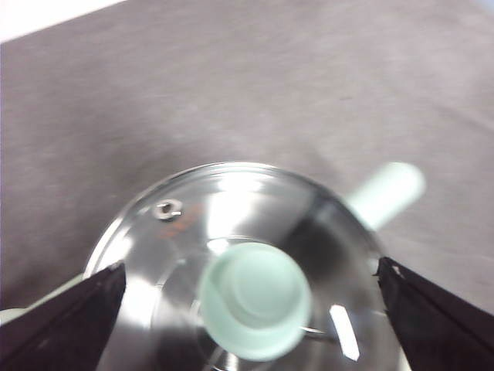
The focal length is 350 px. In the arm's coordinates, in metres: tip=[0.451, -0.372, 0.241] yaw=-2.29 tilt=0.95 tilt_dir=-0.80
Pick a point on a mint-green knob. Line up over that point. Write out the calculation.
Mint-green knob: pixel (255, 290)
Where the gripper would land: (251, 284)
Gap right in the picture ≈ 0.001 m
Gap up in the picture ≈ -0.002 m
Picture right, in the arm's axes = (cos(yaw), sin(yaw)) = (cos(-2.29), sin(-2.29)) = (-0.659, -0.752)
Picture up, in the arm's axes = (-sin(yaw), cos(yaw)) = (0.752, -0.659)
Move = gap right * picture right + gap up * picture up = 0.001 * (-0.659, -0.752) + (-0.002) * (0.752, -0.659) = (-0.002, 0.001) m
Goal = tip + move = (0.451, -0.372) + (-0.002, 0.001) = (0.449, -0.371) m
Length of the move = sqrt((-0.002)^2 + 0.001^2) = 0.002 m
Already lined up (within 0.02 m)? 0.002 < 0.02, so yes
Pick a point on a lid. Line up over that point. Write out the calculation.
Lid: pixel (251, 224)
Where the gripper would land: (251, 284)
Gap right in the picture ≈ 0.006 m
Gap up in the picture ≈ 0.056 m
Picture right, in the arm's axes = (cos(yaw), sin(yaw)) = (cos(-2.29), sin(-2.29)) = (-0.659, -0.752)
Picture up, in the arm's axes = (-sin(yaw), cos(yaw)) = (0.752, -0.659)
Move = gap right * picture right + gap up * picture up = 0.006 * (-0.659, -0.752) + 0.056 * (0.752, -0.659) = (0.038, -0.041) m
Goal = tip + move = (0.451, -0.372) + (0.038, -0.041) = (0.489, -0.413) m
Length of the move = sqrt(0.038^2 + (-0.041)^2) = 0.056 m
Already lined up (within 0.02 m)? 0.056 >= 0.02, so no
